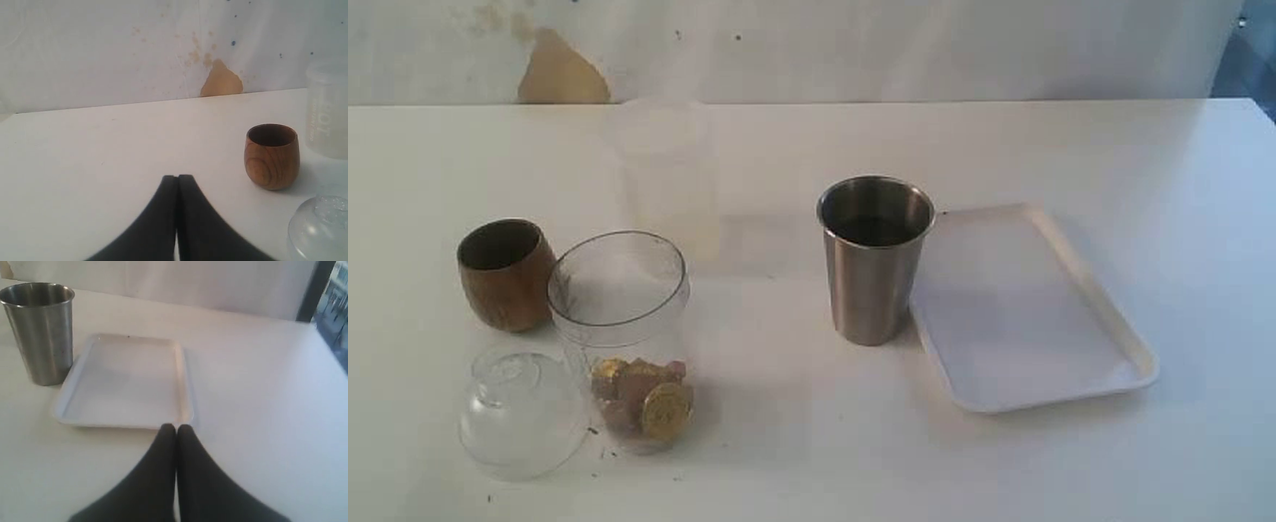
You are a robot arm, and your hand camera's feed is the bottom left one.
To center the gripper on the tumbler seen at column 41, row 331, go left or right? left
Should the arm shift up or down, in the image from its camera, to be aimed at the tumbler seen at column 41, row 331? up
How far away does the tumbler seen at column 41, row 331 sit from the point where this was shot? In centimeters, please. 33.0 centimetres
